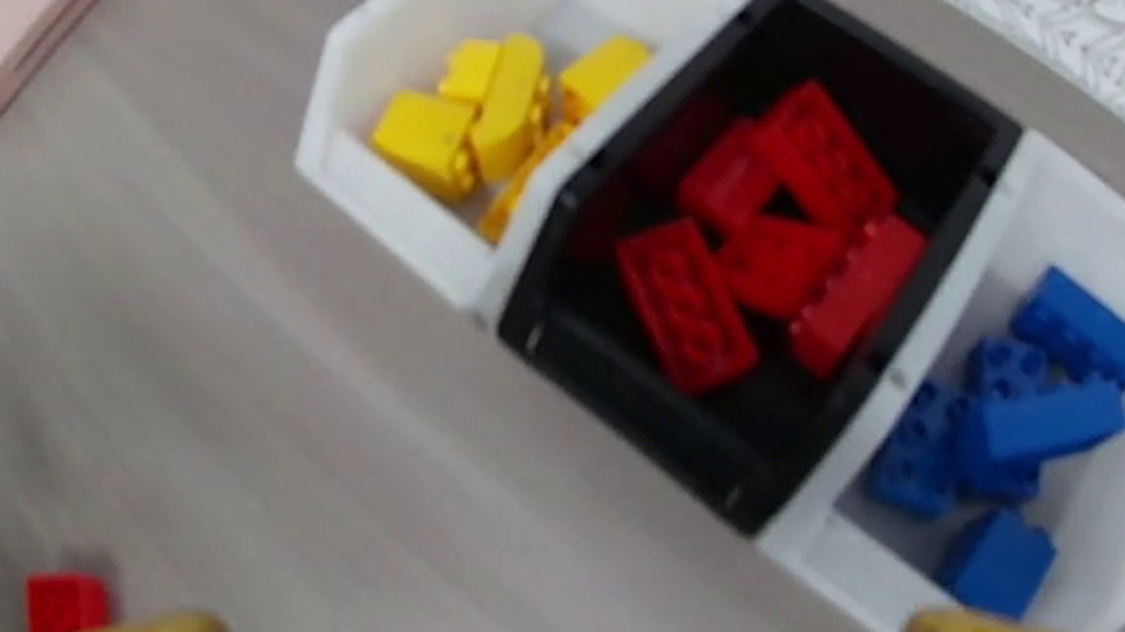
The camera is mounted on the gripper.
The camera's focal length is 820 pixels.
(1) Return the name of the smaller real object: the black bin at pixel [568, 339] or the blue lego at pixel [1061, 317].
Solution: the blue lego
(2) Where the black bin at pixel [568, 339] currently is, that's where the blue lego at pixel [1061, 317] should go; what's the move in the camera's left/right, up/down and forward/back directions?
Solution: left: 20.1 centimetres, then down: 0.4 centimetres, then back: 0.2 centimetres
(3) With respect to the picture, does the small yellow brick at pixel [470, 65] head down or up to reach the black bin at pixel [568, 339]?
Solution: down
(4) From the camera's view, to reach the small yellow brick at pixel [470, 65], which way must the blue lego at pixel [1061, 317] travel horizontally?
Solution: left
